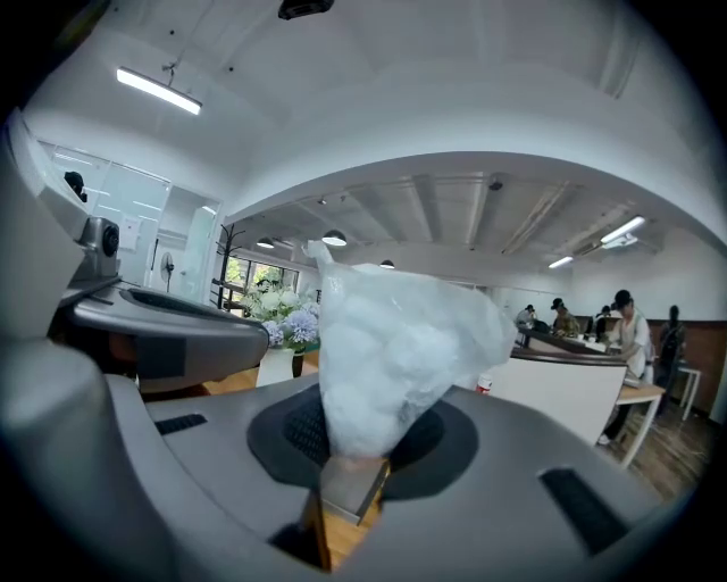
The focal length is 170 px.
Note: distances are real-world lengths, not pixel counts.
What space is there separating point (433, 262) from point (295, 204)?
14.468ft

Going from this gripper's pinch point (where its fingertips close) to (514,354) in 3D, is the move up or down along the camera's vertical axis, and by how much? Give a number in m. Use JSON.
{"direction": "down", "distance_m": 0.251}

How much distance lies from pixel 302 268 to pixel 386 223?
3.98m

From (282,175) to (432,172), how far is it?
5.470 ft

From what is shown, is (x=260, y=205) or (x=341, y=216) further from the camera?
(x=341, y=216)

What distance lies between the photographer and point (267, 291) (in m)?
0.31

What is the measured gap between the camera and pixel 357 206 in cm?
404.2

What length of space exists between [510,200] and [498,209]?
0.40 metres

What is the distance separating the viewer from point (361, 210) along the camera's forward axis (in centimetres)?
423.1

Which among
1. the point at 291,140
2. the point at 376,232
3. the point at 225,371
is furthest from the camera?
the point at 376,232

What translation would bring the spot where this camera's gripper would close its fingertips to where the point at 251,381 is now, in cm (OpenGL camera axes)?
(-43.9, -31.1, -44.3)

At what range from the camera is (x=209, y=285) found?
91.54 inches

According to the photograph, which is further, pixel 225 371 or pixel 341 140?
pixel 341 140

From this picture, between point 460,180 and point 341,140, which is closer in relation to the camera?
point 341,140

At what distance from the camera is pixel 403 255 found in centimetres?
573.3

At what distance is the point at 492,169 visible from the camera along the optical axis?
86.8cm

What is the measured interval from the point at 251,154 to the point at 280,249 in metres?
3.30

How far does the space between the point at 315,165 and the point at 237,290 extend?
184.7cm

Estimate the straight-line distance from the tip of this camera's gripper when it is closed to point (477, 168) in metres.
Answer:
1.41

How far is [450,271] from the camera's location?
5.10 m

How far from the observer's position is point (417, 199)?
11.239ft

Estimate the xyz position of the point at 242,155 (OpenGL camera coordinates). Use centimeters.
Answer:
(-221.6, 238.9, -222.0)

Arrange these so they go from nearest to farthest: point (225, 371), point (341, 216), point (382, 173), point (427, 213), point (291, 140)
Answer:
point (225, 371)
point (382, 173)
point (291, 140)
point (427, 213)
point (341, 216)

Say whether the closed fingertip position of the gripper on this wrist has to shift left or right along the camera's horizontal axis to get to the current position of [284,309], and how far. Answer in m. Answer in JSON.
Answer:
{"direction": "left", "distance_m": 0.141}

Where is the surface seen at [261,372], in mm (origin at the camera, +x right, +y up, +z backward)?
(-202, -163, -284)

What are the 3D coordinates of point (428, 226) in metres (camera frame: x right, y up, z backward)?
(1.767, 1.723, -4.518)

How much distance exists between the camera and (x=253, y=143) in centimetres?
212.7
